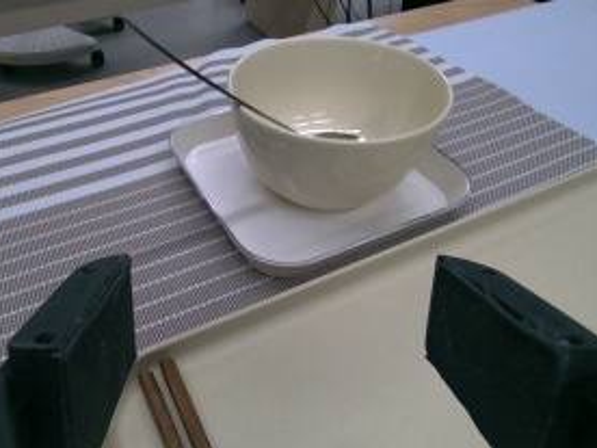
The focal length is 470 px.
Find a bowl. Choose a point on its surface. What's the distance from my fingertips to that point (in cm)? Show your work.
Where the fingertips would meet: pixel (275, 286), depth ≈ 11.2 cm
Bowl: pixel (351, 85), depth ≈ 29.8 cm
Forward = object depth − fingertip depth = 29.8 − 11.2 = 18.6 cm
Right of the fingertips ≈ 6.7 cm
Down from the fingertips ≈ -11.7 cm
Straight-line distance = √(forward² + right² + down²) = √(18.6² + 6.7² + (-11.7)²) = 23.0 cm
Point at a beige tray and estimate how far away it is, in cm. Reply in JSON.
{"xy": [347, 440], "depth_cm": 18.4}
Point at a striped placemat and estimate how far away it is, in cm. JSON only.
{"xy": [48, 189], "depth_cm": 30.3}
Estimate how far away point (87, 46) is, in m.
1.665
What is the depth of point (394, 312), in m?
0.227
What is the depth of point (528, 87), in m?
0.385
